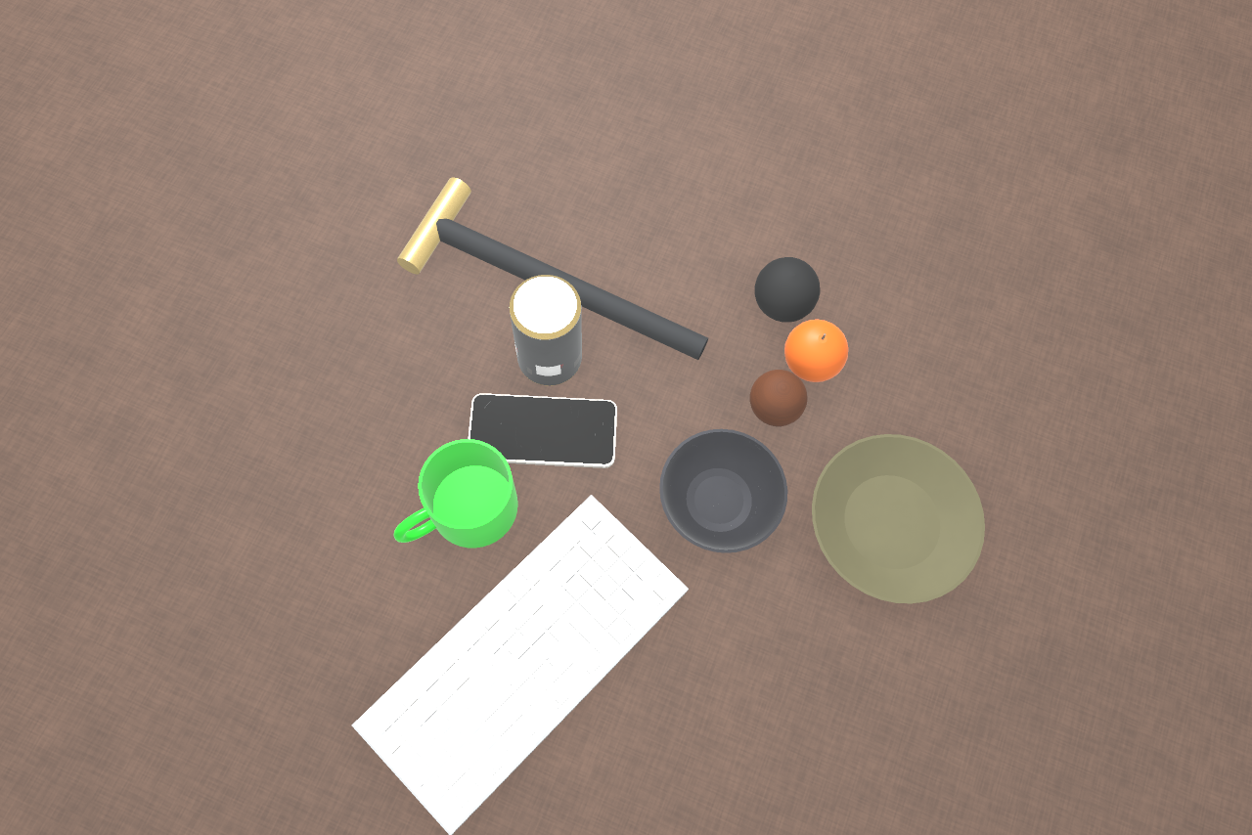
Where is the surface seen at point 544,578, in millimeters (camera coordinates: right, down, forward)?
(-77, 151, 946)

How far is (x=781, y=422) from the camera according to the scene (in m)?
0.987

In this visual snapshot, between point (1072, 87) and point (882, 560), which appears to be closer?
point (882, 560)

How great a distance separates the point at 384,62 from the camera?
1.156 m

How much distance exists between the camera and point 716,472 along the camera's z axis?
998mm

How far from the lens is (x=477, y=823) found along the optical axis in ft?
2.901

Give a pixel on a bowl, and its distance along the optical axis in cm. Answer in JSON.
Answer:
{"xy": [723, 491], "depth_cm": 99.2}

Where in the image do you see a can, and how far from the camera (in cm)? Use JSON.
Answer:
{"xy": [547, 329], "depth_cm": 91.5}

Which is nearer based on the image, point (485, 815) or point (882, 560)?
point (485, 815)

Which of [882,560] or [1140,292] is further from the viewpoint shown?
[1140,292]

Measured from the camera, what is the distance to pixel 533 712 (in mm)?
905

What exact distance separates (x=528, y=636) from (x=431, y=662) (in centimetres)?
9.0

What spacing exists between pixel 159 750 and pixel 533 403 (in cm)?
46.1

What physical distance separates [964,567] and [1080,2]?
0.735m

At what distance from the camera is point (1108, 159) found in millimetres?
1146

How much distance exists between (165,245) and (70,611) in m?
0.386

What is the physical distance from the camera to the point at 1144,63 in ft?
3.918

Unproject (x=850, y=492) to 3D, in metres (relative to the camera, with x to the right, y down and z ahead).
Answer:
(0.222, 0.074, 0.995)

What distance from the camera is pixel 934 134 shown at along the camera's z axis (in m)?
1.149
